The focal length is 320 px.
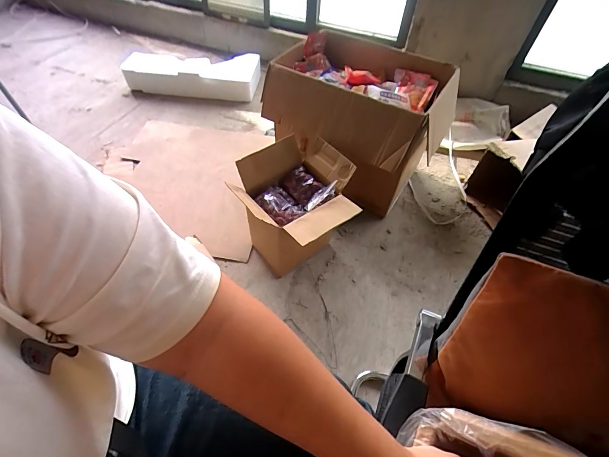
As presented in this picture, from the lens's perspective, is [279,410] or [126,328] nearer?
[126,328]

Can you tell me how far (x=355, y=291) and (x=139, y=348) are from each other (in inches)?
41.14

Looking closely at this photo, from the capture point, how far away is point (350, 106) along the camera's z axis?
104.1 cm

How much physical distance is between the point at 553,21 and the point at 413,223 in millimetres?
1333

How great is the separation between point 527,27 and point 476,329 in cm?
195.2

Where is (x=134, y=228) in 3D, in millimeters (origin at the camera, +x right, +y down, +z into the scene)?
(-116, 0, 219)

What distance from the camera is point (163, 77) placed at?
2035 millimetres

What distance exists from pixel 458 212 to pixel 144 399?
1442mm

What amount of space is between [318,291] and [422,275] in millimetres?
426

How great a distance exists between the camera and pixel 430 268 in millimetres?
1301

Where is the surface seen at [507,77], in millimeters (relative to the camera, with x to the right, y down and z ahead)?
(1220, -907, 1920)

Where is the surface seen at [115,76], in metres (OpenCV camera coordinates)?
(-1.261, -1.012, 2.137)

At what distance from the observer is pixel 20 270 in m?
0.174

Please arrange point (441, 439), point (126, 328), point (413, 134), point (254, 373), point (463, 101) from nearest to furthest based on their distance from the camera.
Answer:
point (126, 328), point (254, 373), point (441, 439), point (413, 134), point (463, 101)

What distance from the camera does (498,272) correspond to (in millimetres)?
329

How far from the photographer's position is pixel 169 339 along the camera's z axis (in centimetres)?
23.5

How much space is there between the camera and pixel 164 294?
0.228 metres

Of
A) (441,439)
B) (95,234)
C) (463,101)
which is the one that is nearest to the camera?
(95,234)

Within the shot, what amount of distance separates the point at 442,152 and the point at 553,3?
86.3 cm

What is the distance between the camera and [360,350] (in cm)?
108.1

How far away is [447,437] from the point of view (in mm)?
334

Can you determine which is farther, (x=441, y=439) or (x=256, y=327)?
(x=441, y=439)

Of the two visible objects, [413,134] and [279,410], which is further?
[413,134]
